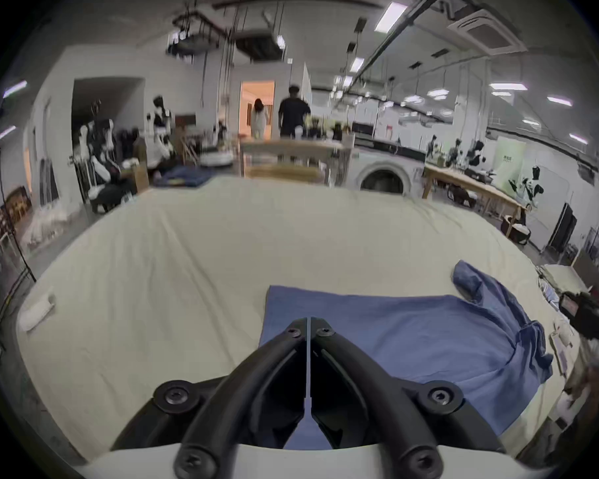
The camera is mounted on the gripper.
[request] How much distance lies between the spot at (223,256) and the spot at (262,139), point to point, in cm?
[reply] 124 cm.
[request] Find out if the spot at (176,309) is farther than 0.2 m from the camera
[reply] Yep.
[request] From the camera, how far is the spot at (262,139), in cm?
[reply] 131 cm.
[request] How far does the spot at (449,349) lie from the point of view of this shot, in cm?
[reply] 21 cm.
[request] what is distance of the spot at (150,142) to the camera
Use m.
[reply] 3.01 m.
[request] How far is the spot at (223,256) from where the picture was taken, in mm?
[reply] 377 mm.
